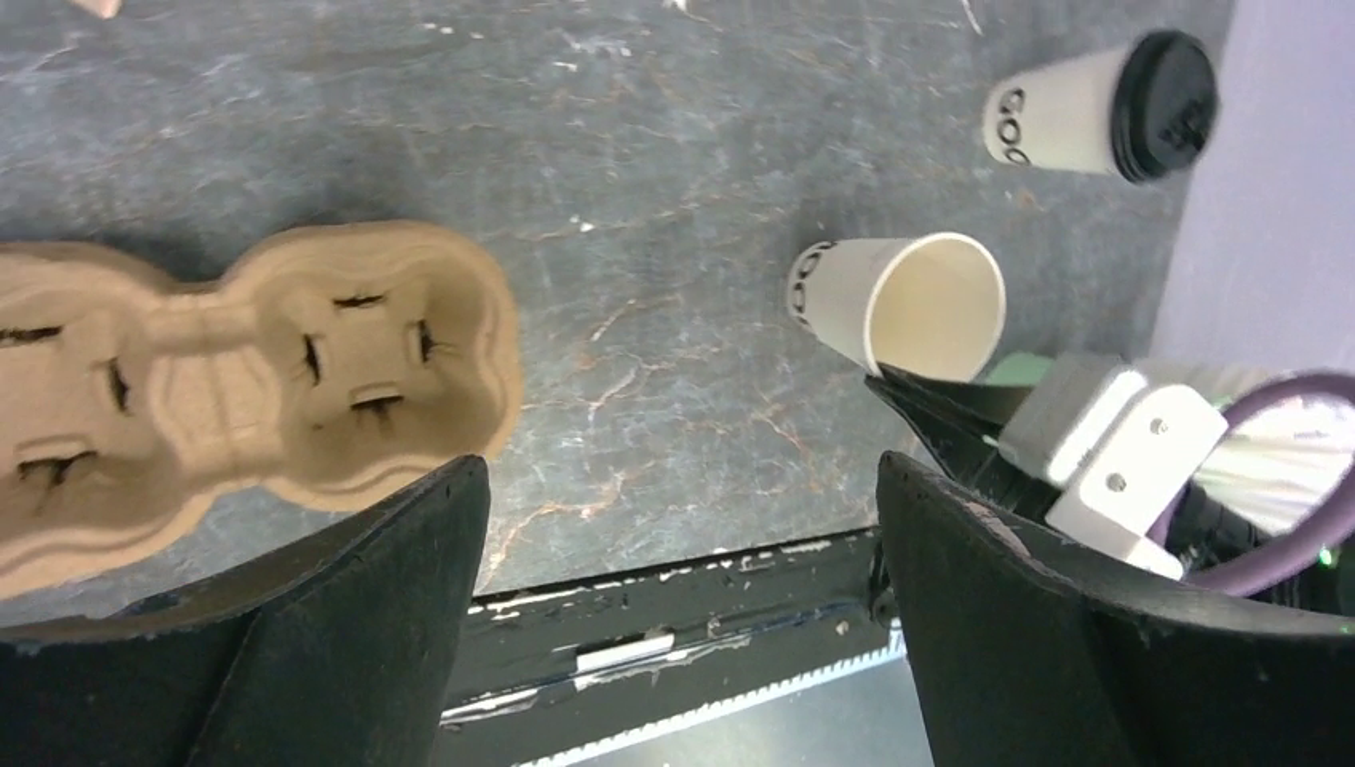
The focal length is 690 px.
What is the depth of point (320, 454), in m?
0.271
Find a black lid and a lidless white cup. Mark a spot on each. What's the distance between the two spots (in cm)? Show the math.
Black lid: pixel (1164, 111), depth: about 41.1 cm
Lidless white cup: pixel (900, 299), depth: about 42.8 cm
Gap in the image plane: about 19.1 cm
Depth gap = 42.8 - 41.1 = 1.7 cm
Straight-line distance = sqrt(gap in the image plane^2 + depth gap^2) = sqrt(19.1^2 + 1.7^2) = 19.2 cm
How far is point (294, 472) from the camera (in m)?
0.255
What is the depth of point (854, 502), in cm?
53.0
